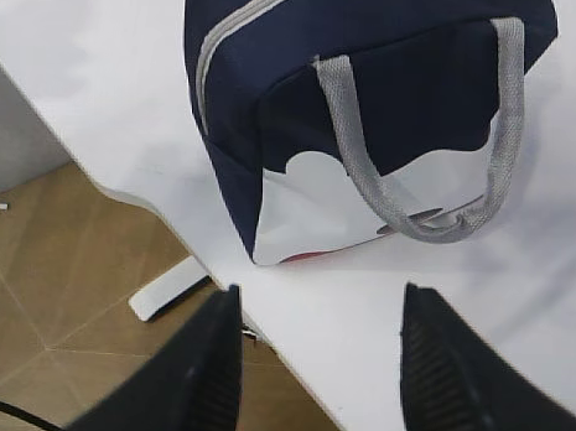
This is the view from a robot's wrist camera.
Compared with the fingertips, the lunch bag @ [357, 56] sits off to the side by 1 inch right.
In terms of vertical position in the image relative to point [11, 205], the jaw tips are further down.
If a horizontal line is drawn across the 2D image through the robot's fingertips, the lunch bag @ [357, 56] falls above it.
